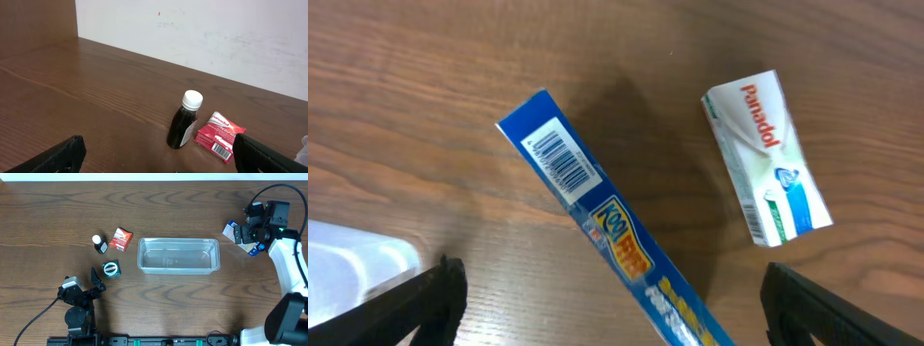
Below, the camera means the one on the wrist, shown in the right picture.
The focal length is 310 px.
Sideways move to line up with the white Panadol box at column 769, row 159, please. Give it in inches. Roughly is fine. Right 4 inches.
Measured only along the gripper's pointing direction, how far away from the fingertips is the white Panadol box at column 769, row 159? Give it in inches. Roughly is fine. 5 inches.
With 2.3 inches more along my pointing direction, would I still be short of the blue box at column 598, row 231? Nope.
